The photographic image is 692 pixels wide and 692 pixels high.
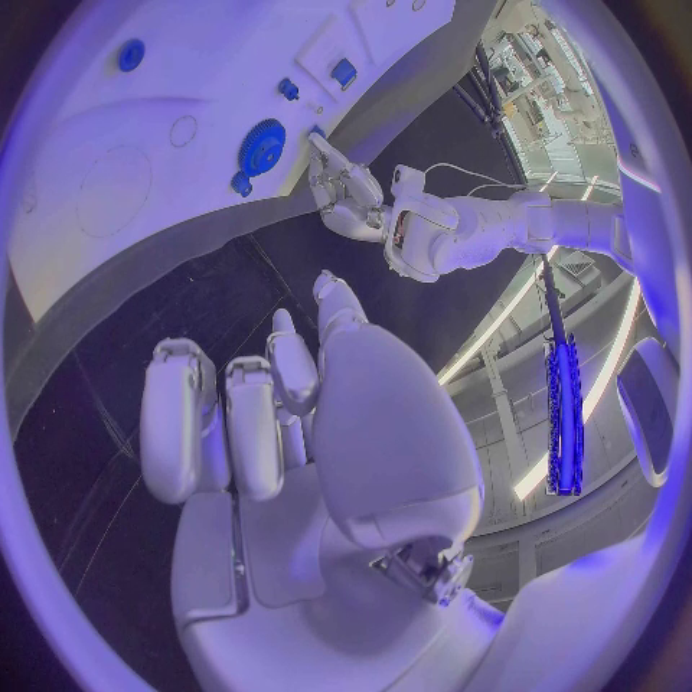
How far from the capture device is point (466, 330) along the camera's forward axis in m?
1.04

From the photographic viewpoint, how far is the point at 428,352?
116.6 cm

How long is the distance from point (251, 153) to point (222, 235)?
13.4 cm

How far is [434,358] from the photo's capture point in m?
1.19

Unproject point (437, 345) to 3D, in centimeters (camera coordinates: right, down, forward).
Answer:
(61.6, 0.1, 112.8)

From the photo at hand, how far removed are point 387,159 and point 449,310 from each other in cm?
72.4

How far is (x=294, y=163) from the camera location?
0.26 m

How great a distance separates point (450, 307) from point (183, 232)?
1.14 metres

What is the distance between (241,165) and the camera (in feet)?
0.52

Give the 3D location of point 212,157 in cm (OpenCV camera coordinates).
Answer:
(-12.3, -14.6, 13.0)

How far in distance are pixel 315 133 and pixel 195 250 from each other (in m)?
0.22

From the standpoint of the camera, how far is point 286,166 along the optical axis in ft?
0.82

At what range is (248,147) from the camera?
0.483 ft

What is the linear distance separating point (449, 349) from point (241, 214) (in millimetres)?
1242

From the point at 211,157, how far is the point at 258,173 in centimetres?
6.3

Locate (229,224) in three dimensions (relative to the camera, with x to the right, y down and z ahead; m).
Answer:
(-0.167, -0.148, 0.247)

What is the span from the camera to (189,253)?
20.7 centimetres

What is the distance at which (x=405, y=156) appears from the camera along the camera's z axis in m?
0.53
